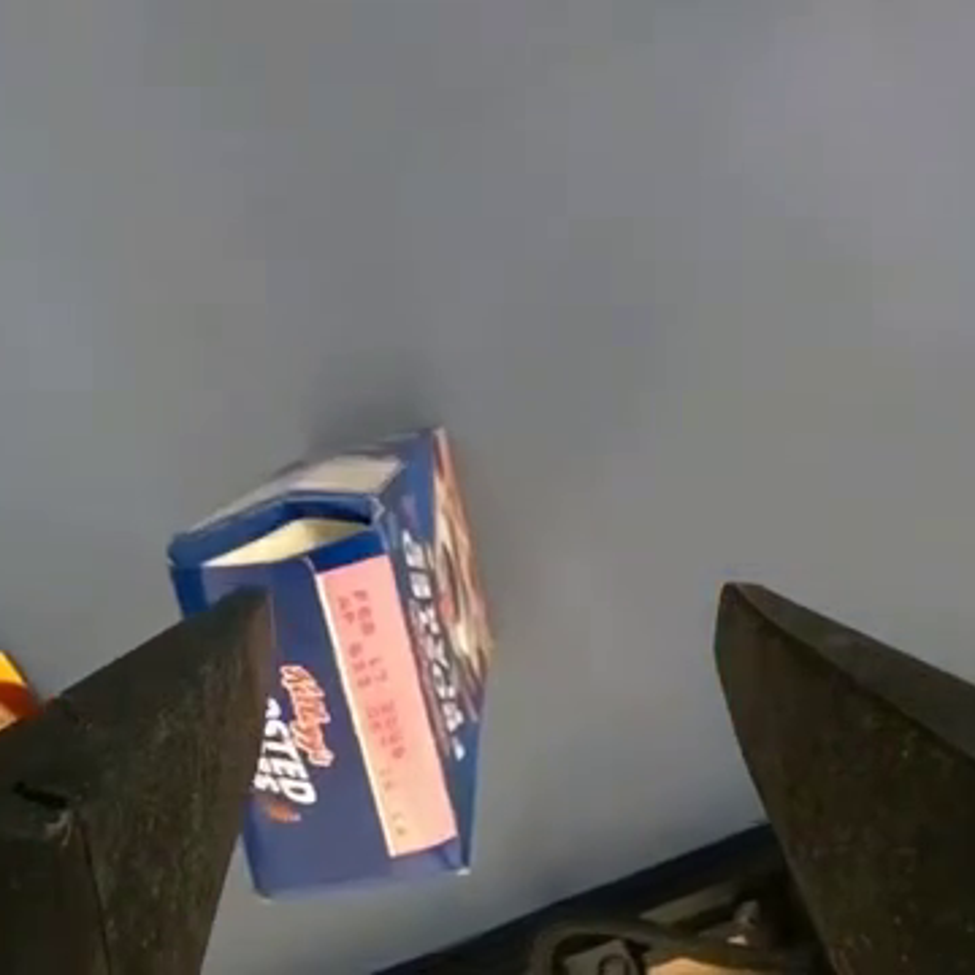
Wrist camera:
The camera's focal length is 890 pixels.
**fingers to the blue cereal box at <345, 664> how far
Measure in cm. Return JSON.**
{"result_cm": 5.5}

